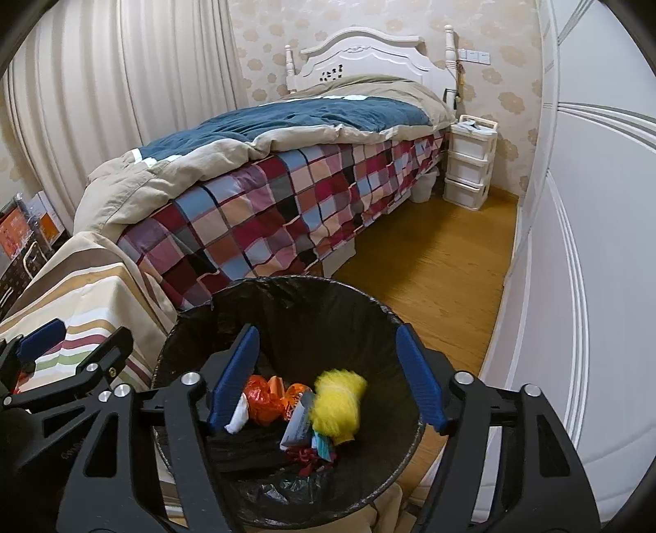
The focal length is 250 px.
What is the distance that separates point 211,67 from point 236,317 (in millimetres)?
2343

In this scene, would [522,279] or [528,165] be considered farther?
[528,165]

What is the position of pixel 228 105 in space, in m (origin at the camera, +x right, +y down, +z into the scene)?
(-0.918, -1.460, 1.853)

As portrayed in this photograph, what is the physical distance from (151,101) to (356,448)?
88.46 inches

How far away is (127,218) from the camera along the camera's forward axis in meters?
0.333

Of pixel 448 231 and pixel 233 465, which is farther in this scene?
pixel 448 231

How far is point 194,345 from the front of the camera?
0.863 ft

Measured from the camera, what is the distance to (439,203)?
150.3 centimetres

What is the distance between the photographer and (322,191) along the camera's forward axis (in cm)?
68.9

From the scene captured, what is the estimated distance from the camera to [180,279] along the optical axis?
0.439 m

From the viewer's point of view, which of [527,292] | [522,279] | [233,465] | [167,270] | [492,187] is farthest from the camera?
[492,187]

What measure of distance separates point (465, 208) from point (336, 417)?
5.234 feet

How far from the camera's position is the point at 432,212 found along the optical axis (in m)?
1.420

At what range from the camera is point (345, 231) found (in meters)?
0.831

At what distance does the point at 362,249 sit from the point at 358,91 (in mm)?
1023

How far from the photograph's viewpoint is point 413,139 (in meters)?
0.976

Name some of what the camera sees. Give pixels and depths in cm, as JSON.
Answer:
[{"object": "black-lined trash bin", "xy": [193, 320], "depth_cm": 26.0}]

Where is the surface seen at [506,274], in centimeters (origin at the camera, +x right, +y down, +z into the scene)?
(79.4, 4.5, 92.5)
